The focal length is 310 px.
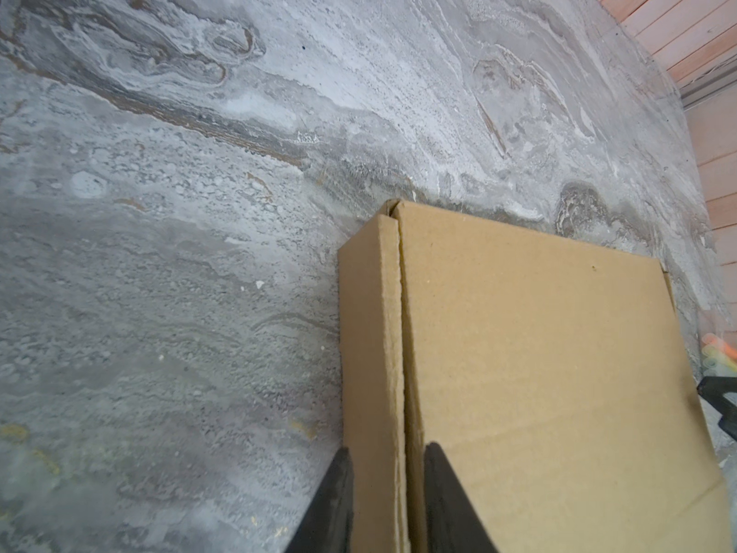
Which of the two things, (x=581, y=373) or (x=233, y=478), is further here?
(x=581, y=373)

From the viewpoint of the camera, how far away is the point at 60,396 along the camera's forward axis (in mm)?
112

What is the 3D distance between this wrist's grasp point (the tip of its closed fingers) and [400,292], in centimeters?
5.6

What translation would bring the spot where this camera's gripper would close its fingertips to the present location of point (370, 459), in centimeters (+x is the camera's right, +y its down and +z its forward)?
(-0.4, 1.3, 2.7)

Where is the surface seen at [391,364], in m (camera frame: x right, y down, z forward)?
(0.009, 0.031, 0.114)

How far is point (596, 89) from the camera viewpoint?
38.1 cm

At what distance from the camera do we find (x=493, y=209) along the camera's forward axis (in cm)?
23.9

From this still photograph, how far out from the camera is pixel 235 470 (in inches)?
5.12

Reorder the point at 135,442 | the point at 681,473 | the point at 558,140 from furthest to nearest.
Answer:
1. the point at 558,140
2. the point at 681,473
3. the point at 135,442

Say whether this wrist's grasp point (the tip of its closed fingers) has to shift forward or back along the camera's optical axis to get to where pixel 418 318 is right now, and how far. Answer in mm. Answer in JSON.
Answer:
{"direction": "forward", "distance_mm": 28}

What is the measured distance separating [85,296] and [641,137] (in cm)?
62.1

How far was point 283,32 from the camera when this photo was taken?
0.593ft

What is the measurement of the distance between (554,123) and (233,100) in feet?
1.012

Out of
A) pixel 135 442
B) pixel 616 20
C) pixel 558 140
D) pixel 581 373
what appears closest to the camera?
pixel 135 442

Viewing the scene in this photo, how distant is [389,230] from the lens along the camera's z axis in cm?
12.7

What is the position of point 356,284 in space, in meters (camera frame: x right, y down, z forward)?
(-0.005, 0.004, 0.143)

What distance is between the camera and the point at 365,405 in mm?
128

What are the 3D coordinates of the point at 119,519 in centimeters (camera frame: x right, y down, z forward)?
(-8.7, 8.0, 11.2)

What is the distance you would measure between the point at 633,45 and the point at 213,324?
2.327 feet

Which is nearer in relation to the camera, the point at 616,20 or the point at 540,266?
the point at 540,266

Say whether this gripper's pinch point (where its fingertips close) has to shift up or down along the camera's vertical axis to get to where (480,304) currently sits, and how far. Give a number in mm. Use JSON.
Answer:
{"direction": "up", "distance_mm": 41}

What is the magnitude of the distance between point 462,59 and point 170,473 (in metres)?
0.314

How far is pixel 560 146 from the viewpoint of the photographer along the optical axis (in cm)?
31.0

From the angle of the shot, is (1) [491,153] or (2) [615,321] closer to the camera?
(2) [615,321]

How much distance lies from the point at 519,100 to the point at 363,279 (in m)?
0.262

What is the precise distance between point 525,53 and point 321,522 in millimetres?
395

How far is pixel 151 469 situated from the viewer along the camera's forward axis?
11.8 cm
